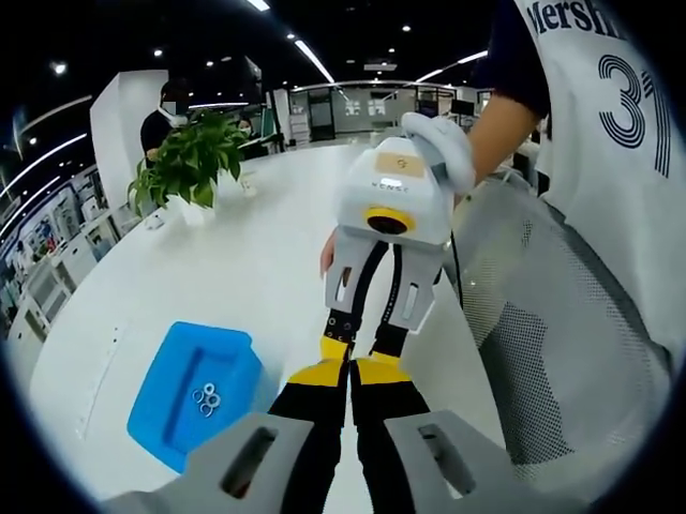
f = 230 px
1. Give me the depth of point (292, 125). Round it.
In camera coordinates, point (292, 125) has a depth of 535 centimetres.
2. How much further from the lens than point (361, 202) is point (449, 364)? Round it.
How much farther point (449, 364) is than point (361, 202) from the camera: 10 centimetres.
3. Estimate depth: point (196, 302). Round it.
The distance from the camera to point (196, 302) is 32 centimetres.
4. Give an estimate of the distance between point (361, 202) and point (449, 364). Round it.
Between point (361, 202) and point (449, 364), the distance is 21 centimetres.
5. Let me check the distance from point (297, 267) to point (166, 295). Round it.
Taking depth into account, point (297, 267) and point (166, 295) are 28 centimetres apart.
